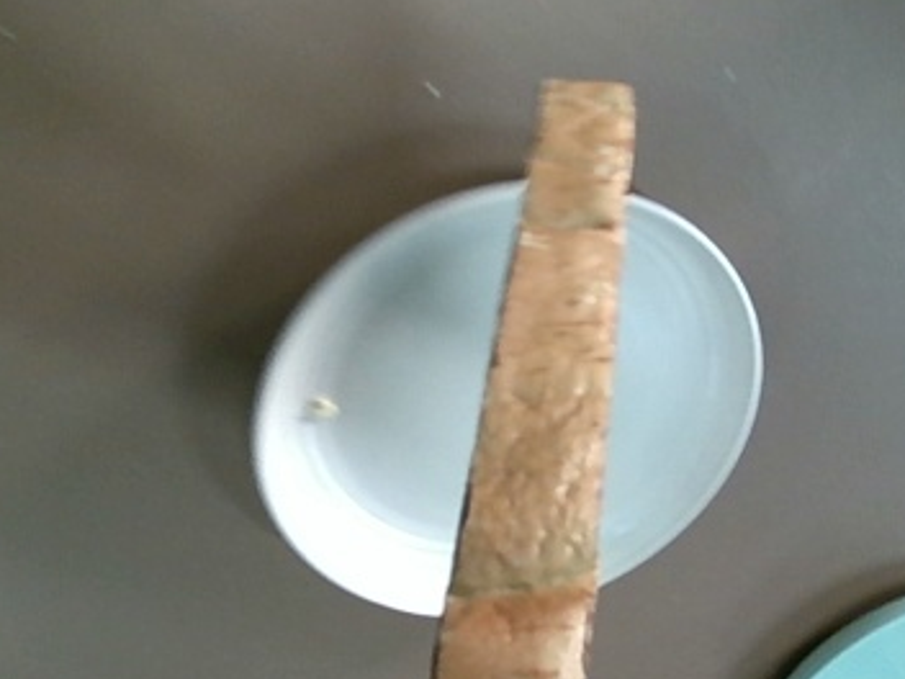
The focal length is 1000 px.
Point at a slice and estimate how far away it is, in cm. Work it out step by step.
Location: (533, 507)
Endpoints: (468, 487), (603, 502)
Size in pixels = sqrt((603 - 468)**2 + (502 - 487)**2) = 136 px
Physical size ~ 1.7 cm
Depth = focal length * physical size / size in pixels = 1000 * 1.7 / 136 = 12.5 cm
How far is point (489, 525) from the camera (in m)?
0.12
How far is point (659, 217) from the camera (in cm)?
34.6
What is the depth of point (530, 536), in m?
0.12
